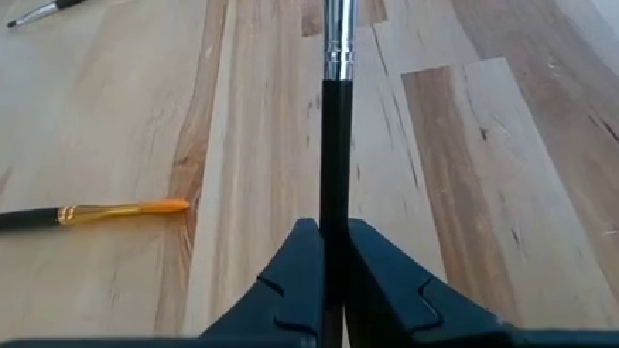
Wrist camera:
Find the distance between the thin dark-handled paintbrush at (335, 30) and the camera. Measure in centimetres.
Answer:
8.8 centimetres
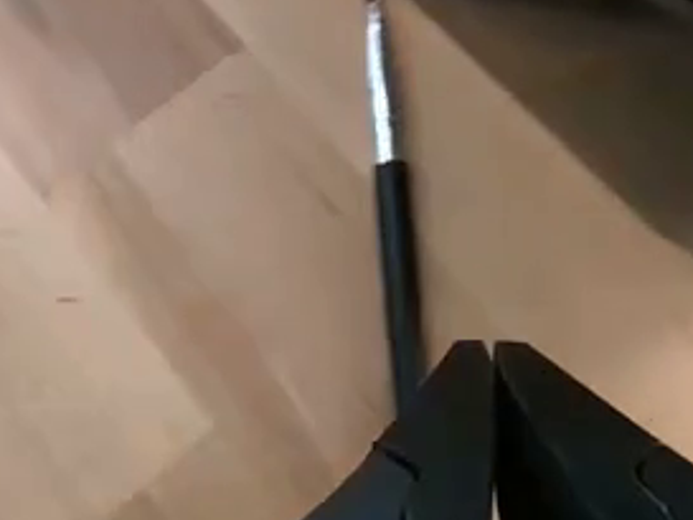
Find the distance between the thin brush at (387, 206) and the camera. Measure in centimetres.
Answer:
13.7 centimetres
